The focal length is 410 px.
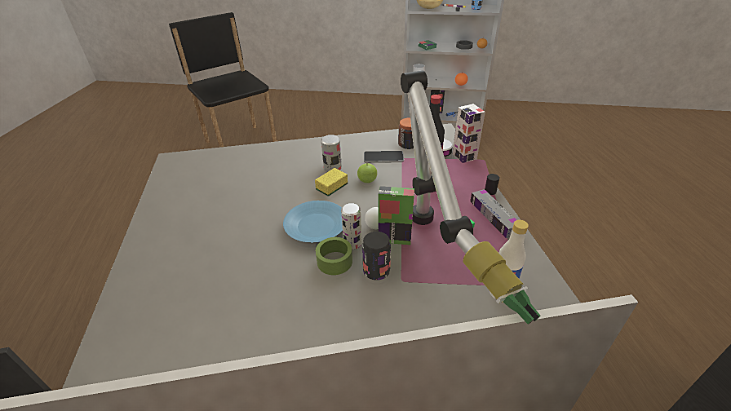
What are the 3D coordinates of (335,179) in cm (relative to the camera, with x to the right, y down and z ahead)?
(-10.0, -8.6, 138.3)

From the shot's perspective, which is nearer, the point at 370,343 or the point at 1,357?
the point at 370,343

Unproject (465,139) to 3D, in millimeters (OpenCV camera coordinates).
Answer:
(354, -232, 1460)

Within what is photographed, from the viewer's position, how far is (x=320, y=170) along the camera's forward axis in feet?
4.94

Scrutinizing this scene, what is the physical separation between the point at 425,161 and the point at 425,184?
0.212 feet

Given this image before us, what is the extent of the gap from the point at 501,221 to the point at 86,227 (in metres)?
2.32

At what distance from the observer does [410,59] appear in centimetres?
276.3

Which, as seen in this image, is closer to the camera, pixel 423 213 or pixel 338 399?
pixel 338 399

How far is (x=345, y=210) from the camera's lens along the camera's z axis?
3.636 feet

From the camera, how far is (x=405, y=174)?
1468 millimetres

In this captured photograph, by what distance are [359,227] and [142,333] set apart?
588mm

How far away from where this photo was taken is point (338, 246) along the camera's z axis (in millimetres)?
1161

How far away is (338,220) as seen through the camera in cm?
126.6

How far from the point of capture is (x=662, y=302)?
188.5 cm

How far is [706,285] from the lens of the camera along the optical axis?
1.96 m

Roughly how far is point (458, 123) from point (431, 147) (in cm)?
50.8

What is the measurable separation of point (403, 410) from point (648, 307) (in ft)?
4.90

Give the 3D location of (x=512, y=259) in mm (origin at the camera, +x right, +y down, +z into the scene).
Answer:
(335, 123, 939)

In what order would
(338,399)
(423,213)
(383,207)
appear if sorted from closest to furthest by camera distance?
1. (338,399)
2. (383,207)
3. (423,213)

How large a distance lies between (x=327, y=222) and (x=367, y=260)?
268 mm

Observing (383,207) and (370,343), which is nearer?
(370,343)

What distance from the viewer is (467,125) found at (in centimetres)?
142.3

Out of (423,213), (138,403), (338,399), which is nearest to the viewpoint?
(138,403)
